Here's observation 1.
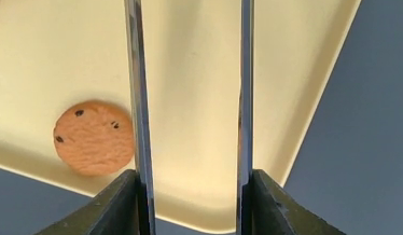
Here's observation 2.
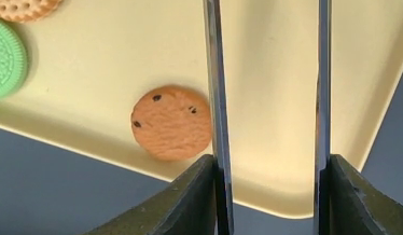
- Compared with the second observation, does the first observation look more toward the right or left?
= right
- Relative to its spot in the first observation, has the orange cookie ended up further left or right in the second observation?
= right
